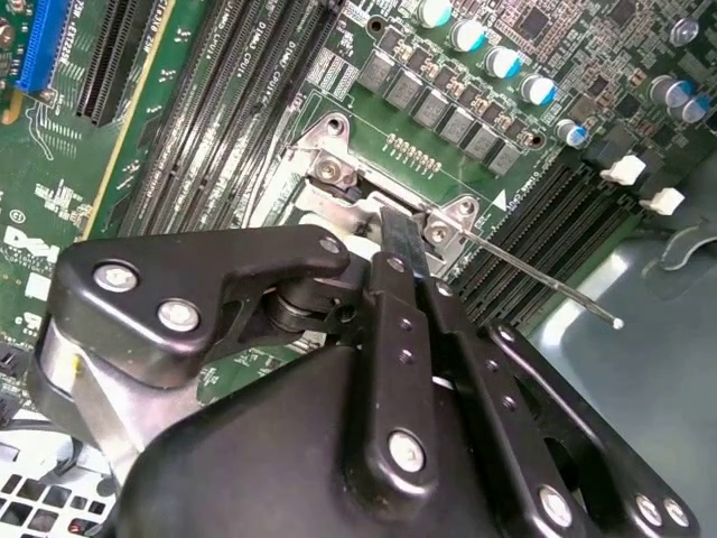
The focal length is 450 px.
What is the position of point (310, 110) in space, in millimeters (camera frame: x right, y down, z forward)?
(-15, -51, 144)

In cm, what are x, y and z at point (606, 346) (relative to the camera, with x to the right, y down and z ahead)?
(9.4, 3.0, 16.6)

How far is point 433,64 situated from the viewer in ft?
0.454

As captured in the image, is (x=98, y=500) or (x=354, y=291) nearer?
(x=354, y=291)

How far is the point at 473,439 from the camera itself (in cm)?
8.0

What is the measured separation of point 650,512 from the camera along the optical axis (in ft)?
0.256

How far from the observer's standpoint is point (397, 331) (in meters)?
0.089

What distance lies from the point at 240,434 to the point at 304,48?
0.379 ft

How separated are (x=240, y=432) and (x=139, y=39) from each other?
0.123 meters

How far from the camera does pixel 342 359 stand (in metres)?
0.085

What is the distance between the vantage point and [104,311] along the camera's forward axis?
63mm

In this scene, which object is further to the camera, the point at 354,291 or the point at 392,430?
the point at 354,291

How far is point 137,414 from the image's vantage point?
63 millimetres

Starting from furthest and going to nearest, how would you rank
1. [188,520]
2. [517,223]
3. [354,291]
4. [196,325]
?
[517,223] > [354,291] > [196,325] > [188,520]

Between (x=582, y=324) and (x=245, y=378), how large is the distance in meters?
0.147

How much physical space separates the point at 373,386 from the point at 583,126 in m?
0.127

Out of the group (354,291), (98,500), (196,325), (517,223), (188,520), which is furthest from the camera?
(98,500)

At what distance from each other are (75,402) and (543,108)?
0.151 m

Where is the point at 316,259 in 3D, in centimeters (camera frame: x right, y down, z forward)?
(-0.9, -0.2, 10.3)

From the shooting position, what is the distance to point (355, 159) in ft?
0.496

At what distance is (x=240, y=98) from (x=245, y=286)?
0.077 metres

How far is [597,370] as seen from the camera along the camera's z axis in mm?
165

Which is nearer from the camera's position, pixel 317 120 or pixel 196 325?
pixel 196 325
